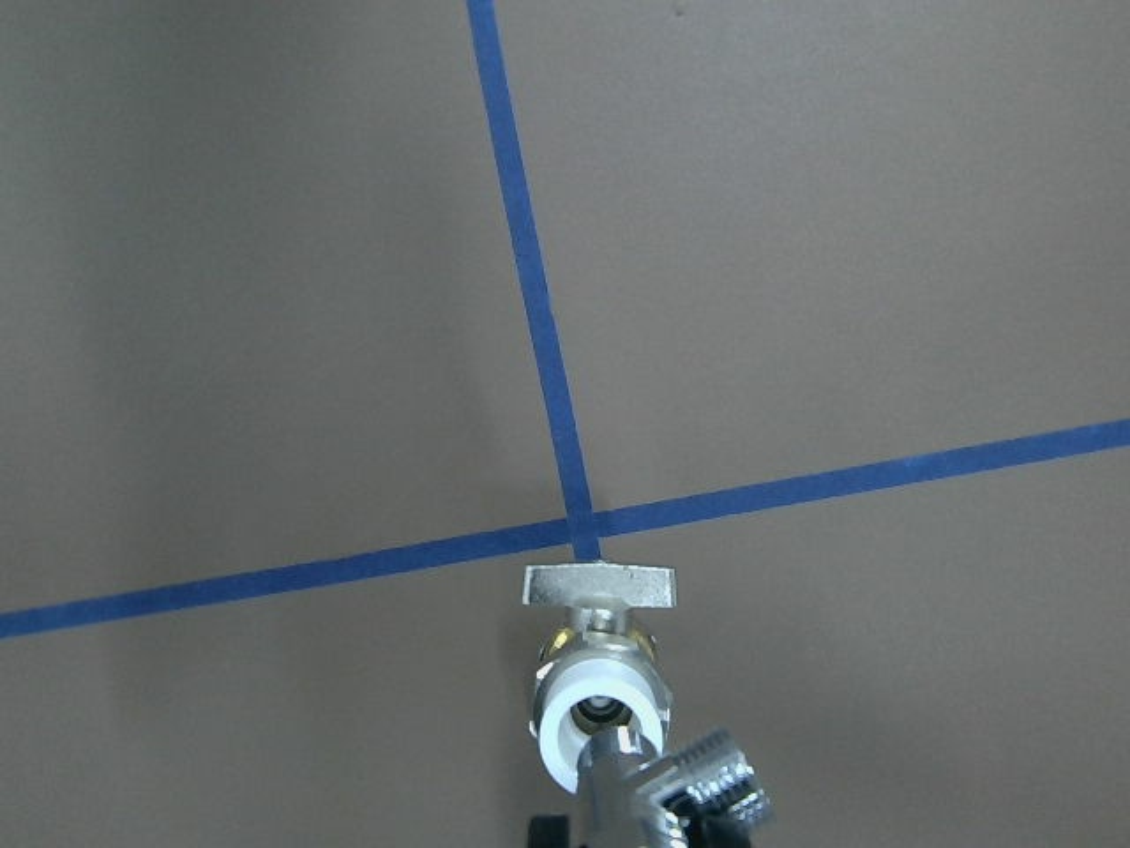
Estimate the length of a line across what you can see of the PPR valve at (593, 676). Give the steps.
True size: about 3.6 cm
Endpoints: (536, 680), (659, 673)
Size in pixels = sqrt((659 - 536)^2 + (680 - 673)^2) = 123 px
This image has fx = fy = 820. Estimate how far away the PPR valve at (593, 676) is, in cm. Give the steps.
Depth = focal length * true size / size in pixels = 820 * 3.6 / 123 = 24.0 cm
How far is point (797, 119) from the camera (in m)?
0.316
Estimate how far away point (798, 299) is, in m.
0.315
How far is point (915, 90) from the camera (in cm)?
31.4
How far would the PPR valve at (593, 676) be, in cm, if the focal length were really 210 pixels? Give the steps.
Depth = focal length * true size / size in pixels = 210 * 3.6 / 123 = 6.1 cm
